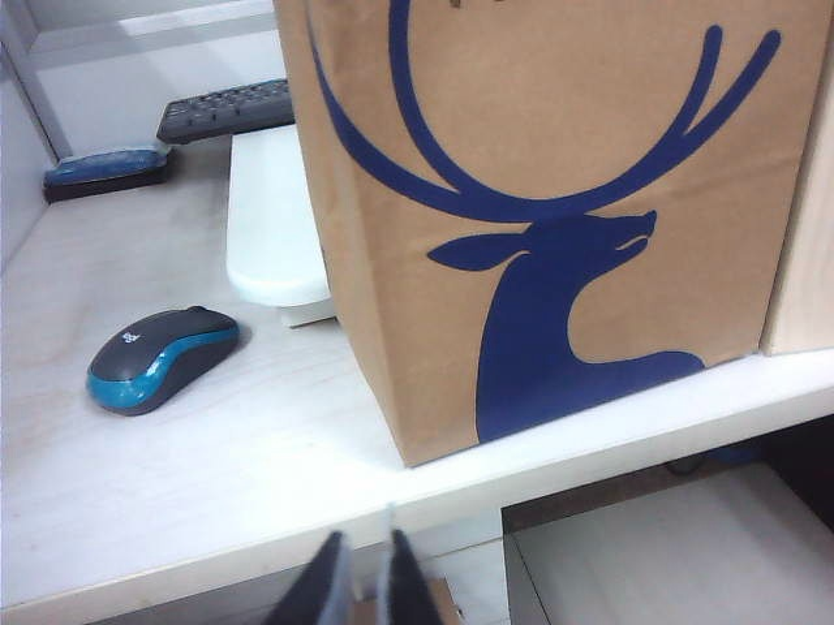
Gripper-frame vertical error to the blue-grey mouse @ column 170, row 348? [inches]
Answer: It's 4 inches down in the gripper's frame.
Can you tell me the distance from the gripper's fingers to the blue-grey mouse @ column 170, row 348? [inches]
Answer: 12 inches away.
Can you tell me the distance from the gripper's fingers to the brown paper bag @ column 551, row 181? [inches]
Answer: 7 inches away.
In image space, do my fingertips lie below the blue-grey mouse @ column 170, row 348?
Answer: Yes.
